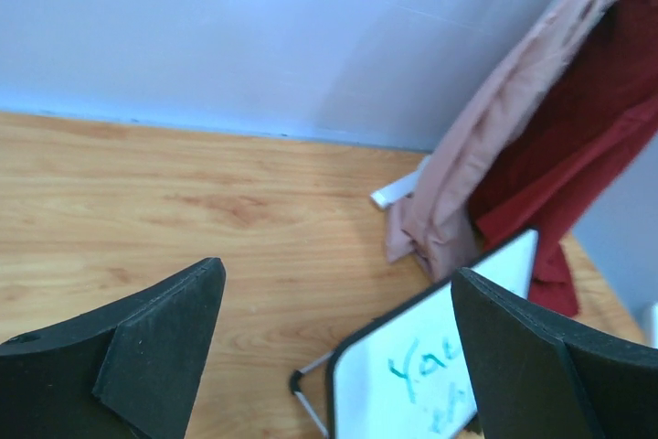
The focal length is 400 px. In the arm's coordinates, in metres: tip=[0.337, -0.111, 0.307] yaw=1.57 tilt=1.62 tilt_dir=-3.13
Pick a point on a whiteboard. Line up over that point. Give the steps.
Whiteboard: pixel (397, 375)
Spot straight below the gripper: below the picture
Offset right in the picture ≈ 0.101 m
Offset up in the picture ≈ 0.030 m
Picture right, in the arm's axes = (cos(yaw), sin(yaw)) = (cos(1.57), sin(1.57)) = (0.001, 1.000)
Picture up, in the arm's axes = (-sin(yaw), cos(yaw)) = (-1.000, 0.001)
Move = offset right × picture right + offset up × picture up = 0.101 × (0.001, 1.000) + 0.030 × (-1.000, 0.001) = (-0.030, 0.101) m
Goal = tip + move = (0.337, -0.111) + (-0.030, 0.101) = (0.307, -0.010) m
Length of the move = √((-0.030)² + 0.101²) = 0.105 m
Lined up before the move (within 0.02 m)? 0.105 ≥ 0.02, so no
